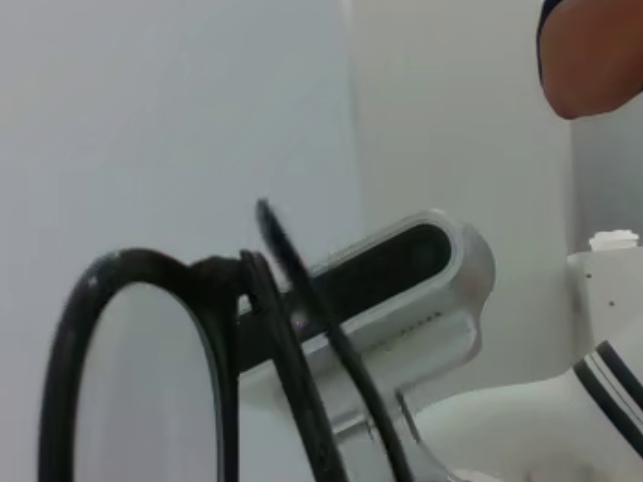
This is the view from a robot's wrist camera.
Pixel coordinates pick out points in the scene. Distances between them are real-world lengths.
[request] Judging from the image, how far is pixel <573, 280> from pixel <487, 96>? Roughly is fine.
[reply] 36 centimetres
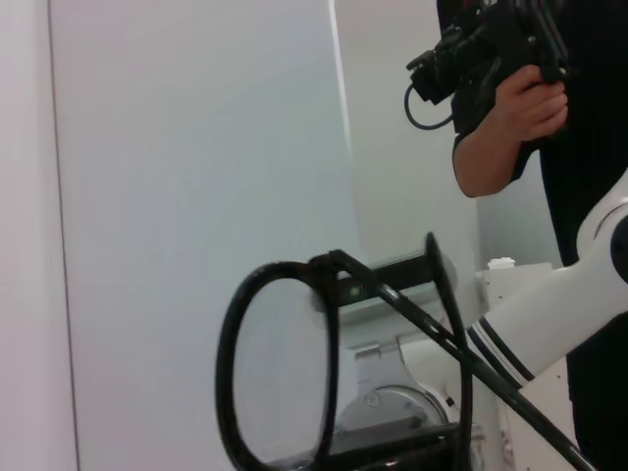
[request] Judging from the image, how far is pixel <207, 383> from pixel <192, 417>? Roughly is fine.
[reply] 5 centimetres
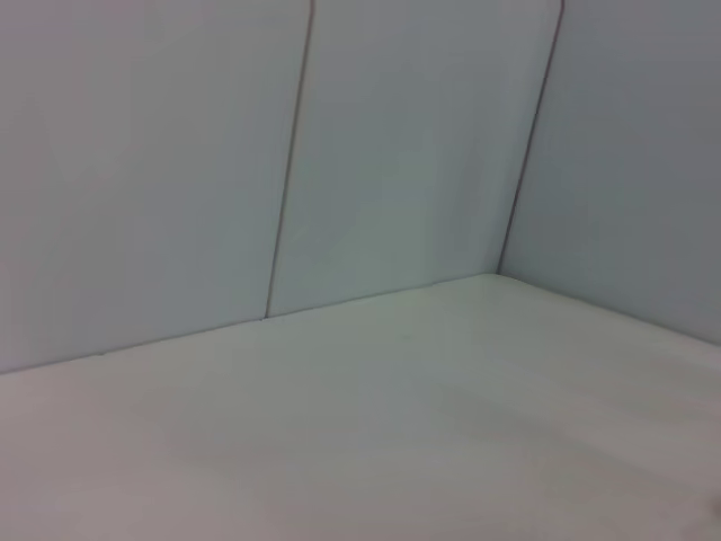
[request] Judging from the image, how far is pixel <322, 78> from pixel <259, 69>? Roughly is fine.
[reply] 6 centimetres
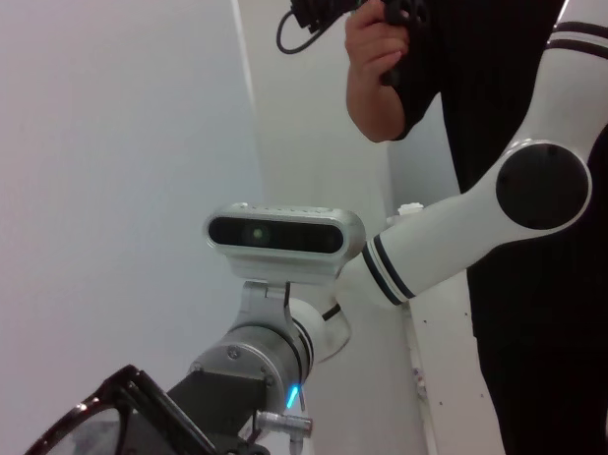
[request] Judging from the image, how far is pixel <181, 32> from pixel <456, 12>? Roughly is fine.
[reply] 37 centimetres
